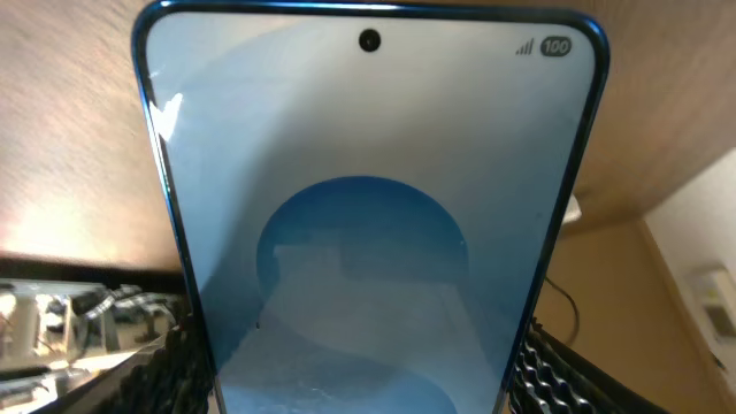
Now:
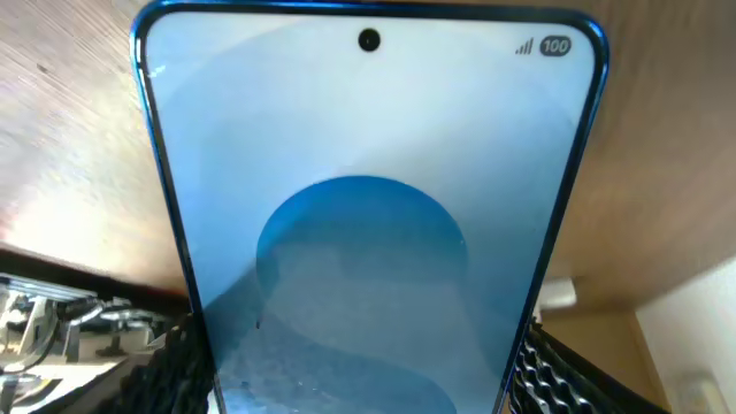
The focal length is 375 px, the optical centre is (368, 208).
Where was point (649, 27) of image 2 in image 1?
out of view
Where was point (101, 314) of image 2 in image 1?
[115, 304]
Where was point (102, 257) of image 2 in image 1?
[96, 248]
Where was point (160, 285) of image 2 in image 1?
[162, 266]
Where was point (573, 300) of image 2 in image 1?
[578, 216]
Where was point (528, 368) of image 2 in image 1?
on the gripper
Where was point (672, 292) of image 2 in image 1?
[678, 192]
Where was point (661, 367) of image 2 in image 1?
[672, 266]
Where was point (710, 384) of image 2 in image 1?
[722, 275]
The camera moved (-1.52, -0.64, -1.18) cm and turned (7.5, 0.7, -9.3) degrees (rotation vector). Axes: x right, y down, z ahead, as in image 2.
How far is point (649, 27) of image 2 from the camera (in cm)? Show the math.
Match in image 1: out of view, so can't triangulate
Depth by eye ≈ 15.7 cm
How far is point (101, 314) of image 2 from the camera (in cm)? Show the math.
Match in image 1: (115, 304)
Lens distortion: small
Corrected for the turn = (115, 304) rotated by (-7.5, -0.7, 9.3) degrees = (82, 314)
Disparity in x = 82 - 101 = -19 px
Pixels from centre = 82 - 368 = -286 px
Depth = (focal length × move right - pixels from centre × move ahead) / disparity = (375 × (-1.52) - (-286) × (-1.18)) / (-19) = (-570 - 337.48) / (-19) = -907.48 / (-19) = 47.8 cm
